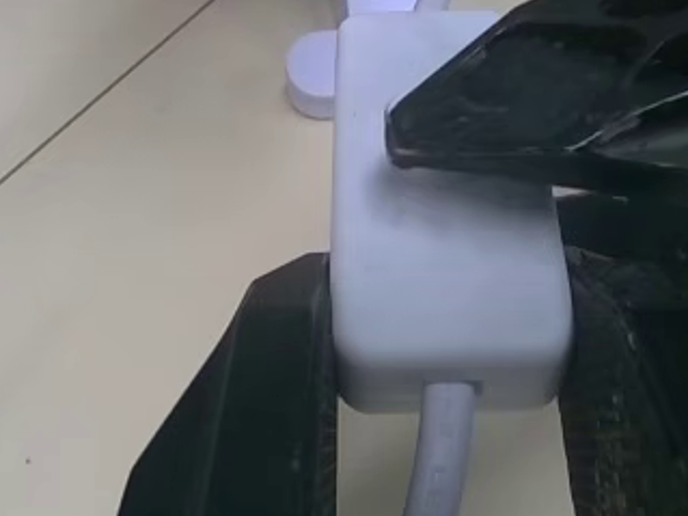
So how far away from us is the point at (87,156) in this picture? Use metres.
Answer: 0.277m.
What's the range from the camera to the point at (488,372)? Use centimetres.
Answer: 8.1cm.
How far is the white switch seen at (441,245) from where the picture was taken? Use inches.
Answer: 3.3in.
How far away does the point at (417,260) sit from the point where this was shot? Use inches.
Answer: 3.3in.
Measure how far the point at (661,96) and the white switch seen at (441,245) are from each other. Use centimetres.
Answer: 2.5cm.
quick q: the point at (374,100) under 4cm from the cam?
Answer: No.
